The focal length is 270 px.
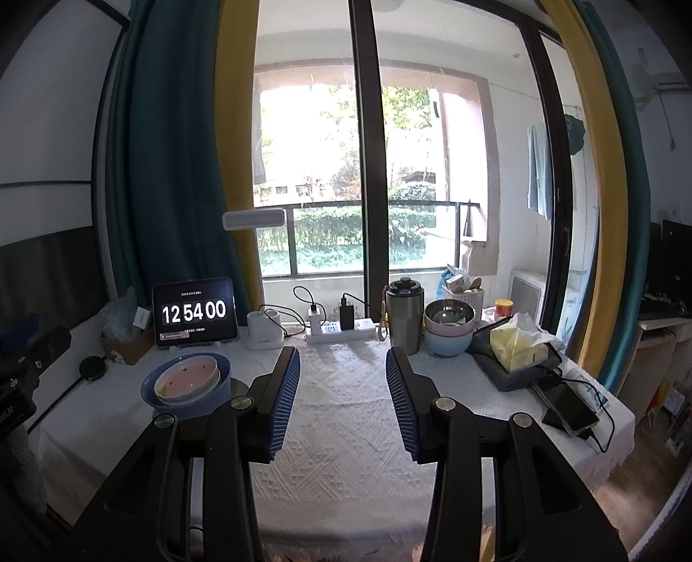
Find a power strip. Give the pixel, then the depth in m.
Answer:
(340, 335), 0.679 m

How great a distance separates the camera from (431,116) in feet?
6.255

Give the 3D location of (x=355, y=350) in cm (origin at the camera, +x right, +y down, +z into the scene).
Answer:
(3.2, 16.4, 63.1)

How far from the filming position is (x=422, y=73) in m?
1.757

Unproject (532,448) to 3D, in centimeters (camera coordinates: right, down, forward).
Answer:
(5.5, 4.8, 5.1)

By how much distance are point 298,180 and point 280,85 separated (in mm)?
823

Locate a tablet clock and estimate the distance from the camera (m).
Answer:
(194, 311), 0.645 m

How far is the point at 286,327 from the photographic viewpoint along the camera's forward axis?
75.5 cm

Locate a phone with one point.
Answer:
(568, 409)

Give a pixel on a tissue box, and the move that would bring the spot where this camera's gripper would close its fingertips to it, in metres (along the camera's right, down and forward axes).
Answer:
[516,344], offset (0.340, 0.084, 0.304)

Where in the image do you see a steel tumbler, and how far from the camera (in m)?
[405,316], 0.565 m

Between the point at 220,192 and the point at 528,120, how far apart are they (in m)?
2.765

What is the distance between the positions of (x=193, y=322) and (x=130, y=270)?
0.293 m

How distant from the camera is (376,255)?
803 millimetres

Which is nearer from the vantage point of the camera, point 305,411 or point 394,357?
point 394,357

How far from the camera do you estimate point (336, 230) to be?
2.198 m

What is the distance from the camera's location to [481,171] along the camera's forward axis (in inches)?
79.33

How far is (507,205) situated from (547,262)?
689 mm

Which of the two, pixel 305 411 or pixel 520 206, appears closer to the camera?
pixel 305 411

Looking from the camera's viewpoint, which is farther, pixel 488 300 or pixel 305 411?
pixel 488 300

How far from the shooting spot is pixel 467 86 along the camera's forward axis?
175.4 cm

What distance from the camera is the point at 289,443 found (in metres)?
0.352
